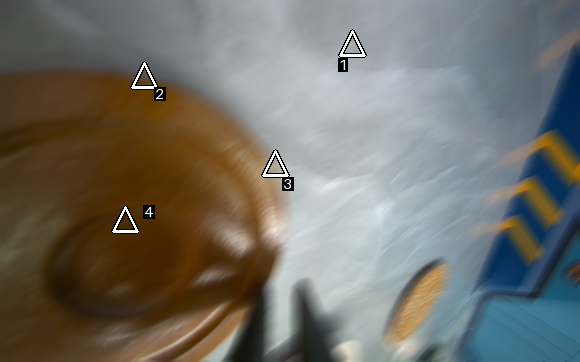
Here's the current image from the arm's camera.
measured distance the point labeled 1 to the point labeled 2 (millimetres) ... 85
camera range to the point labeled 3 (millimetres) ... 91
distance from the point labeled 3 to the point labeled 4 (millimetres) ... 56
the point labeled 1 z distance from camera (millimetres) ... 93
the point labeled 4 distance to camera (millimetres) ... 62
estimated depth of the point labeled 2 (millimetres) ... 60
